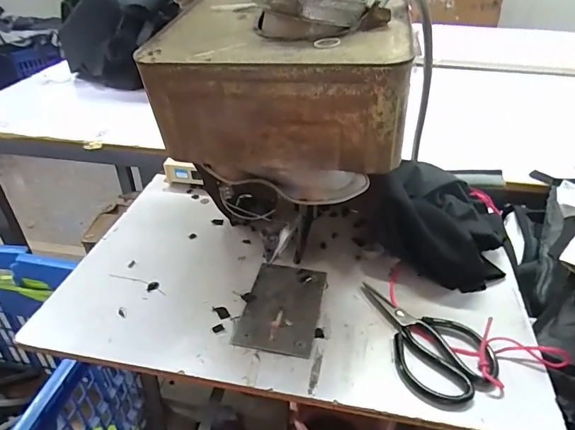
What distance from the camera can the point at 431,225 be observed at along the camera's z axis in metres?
0.57

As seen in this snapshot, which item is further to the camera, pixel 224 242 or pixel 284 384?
pixel 224 242

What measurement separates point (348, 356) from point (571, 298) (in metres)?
0.30

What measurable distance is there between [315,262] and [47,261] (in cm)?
62.4

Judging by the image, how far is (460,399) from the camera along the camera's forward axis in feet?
1.40

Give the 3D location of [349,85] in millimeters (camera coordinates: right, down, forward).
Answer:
(48, -101, 325)

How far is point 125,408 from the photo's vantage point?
0.95 metres

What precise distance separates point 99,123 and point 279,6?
31.17 inches

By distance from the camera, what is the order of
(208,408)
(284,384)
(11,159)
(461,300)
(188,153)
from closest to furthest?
1. (188,153)
2. (284,384)
3. (461,300)
4. (208,408)
5. (11,159)

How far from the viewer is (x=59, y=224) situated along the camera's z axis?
5.745 ft

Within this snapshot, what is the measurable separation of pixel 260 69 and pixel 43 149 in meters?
0.69

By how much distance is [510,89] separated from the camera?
109.8 cm

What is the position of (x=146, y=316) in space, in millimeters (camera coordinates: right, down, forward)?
(-179, 129, 527)

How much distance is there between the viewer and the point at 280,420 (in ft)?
3.75

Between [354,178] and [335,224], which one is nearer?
[354,178]

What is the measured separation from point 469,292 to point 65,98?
3.351ft

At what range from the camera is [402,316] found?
20.15 inches

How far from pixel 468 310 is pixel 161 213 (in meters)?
0.48

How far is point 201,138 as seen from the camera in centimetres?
39.1

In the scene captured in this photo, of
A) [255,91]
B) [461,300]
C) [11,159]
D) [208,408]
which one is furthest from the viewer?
[11,159]

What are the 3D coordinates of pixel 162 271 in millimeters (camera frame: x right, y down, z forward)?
(-178, 80, 593)

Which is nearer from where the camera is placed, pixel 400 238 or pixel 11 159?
pixel 400 238

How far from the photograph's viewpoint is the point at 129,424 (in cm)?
96.9
